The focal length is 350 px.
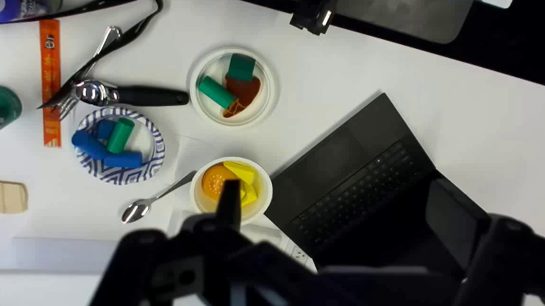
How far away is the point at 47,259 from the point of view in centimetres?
71.8

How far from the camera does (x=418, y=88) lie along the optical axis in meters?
0.671

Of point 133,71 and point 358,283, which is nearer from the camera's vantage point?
point 358,283

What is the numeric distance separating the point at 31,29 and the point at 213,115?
31.1 cm

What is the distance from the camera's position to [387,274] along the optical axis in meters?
0.096

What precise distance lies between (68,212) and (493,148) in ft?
2.938

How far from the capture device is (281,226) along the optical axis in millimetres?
760

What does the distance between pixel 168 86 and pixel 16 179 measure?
33.8cm

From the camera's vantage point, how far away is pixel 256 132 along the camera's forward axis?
2.179 feet

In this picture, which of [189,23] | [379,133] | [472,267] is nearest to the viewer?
[472,267]

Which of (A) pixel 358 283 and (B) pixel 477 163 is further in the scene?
(B) pixel 477 163

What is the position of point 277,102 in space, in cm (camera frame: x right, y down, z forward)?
(0.9, -9.4, 64.3)

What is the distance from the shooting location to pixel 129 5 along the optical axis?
1.770 feet

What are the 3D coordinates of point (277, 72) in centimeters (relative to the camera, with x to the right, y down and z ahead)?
(0.8, -14.4, 61.9)

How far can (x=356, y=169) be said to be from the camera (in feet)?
2.366

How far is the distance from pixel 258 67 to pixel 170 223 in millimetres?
373

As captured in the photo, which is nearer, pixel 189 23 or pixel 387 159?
pixel 189 23

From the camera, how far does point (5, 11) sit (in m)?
0.439

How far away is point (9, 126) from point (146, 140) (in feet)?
0.747

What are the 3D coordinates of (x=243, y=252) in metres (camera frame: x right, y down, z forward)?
(-0.008, 0.027, 0.094)

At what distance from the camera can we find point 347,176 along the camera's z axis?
2.379 feet

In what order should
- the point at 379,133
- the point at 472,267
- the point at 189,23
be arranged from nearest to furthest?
the point at 472,267 < the point at 189,23 < the point at 379,133

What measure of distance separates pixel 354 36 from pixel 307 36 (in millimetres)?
85
